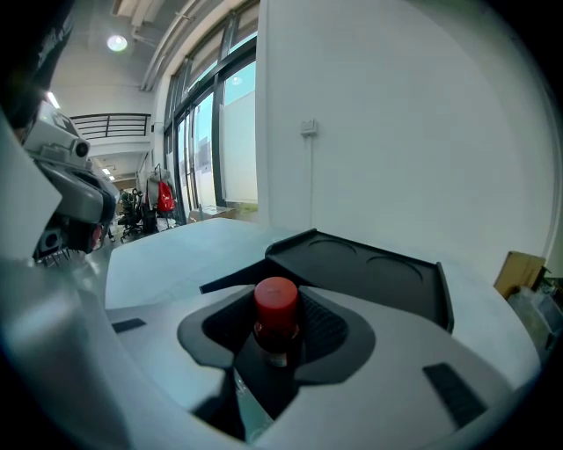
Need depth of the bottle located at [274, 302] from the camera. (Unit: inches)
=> The bottle located at [274, 302] has a depth from the camera of 3.5 in.
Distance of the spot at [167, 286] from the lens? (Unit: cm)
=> The spot at [167, 286] appears at a camera distance of 20.5 cm.
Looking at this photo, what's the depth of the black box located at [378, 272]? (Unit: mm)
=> The distance from the camera to the black box located at [378, 272] is 142 mm.
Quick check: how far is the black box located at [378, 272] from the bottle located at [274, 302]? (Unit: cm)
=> The distance of the black box located at [378, 272] from the bottle located at [274, 302] is about 14.0 cm.
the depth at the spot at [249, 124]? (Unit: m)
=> The camera sees the spot at [249, 124] at a depth of 1.106 m.
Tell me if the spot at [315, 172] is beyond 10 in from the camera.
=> Yes.
